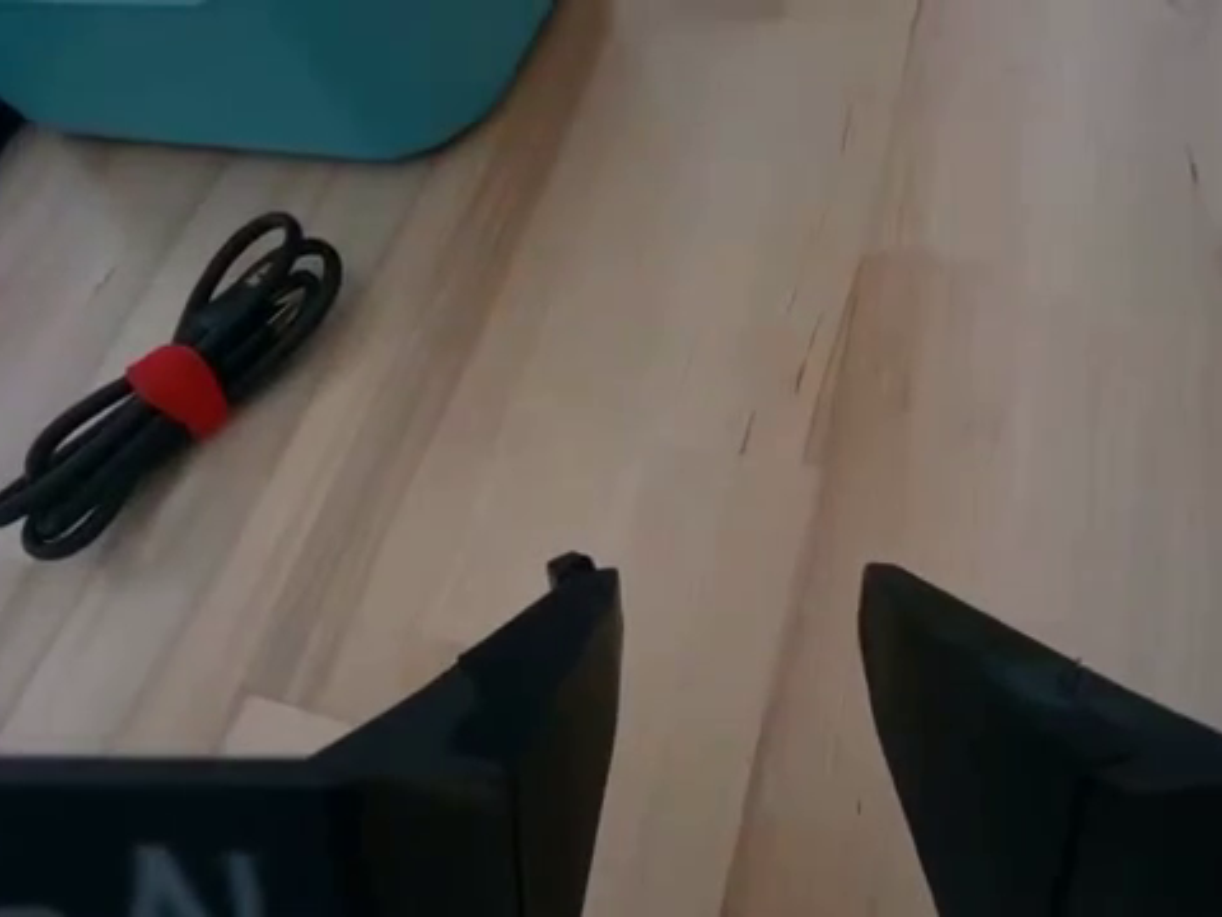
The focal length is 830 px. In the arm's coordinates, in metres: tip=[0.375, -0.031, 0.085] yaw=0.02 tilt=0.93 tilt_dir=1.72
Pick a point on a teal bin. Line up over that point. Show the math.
Teal bin: pixel (322, 77)
Going straight down, the gripper lands at: (800, 763)
Error right in the image ≈ -0.126 m
Error up in the image ≈ 0.196 m
Image right, in the arm's axes = (cos(yaw), sin(yaw)) = (cos(0.02), sin(0.02)) = (1.000, 0.020)
Image up, in the arm's axes = (-sin(yaw), cos(yaw)) = (-0.020, 1.000)
Move = error right × image right + error up × image up = -0.126 × (1.000, 0.020) + 0.196 × (-0.020, 1.000) = (-0.130, 0.193) m
Target = tip + move = (0.375, -0.031) + (-0.130, 0.193) = (0.245, 0.162) m
Length of the move = √((-0.130)² + 0.193²) = 0.233 m
Lined up before the move (within 0.02 m)? 0.233 ≥ 0.02, so no
